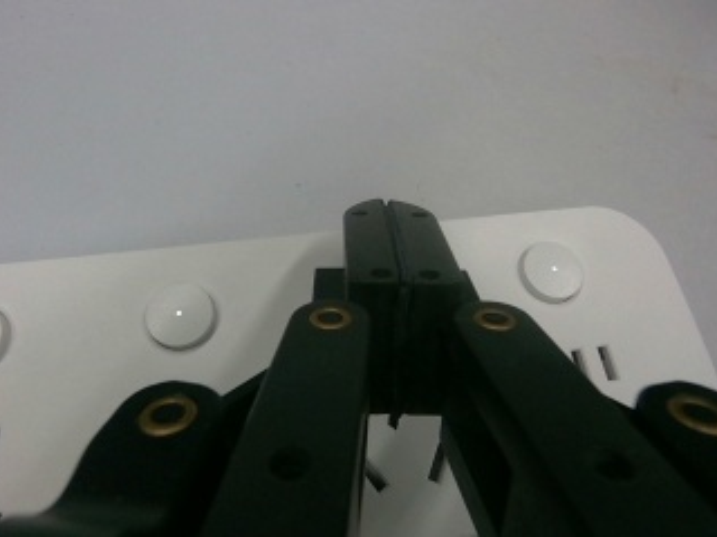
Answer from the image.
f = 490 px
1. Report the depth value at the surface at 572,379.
It's roughly 2.5 inches from the lens.
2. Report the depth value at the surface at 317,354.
It's roughly 2.7 inches from the lens.
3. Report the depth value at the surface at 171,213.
It's roughly 5.8 inches from the lens.
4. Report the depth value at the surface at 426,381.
It's roughly 3.3 inches from the lens.
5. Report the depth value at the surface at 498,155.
It's roughly 6.5 inches from the lens.
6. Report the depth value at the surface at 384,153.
It's roughly 6.4 inches from the lens.
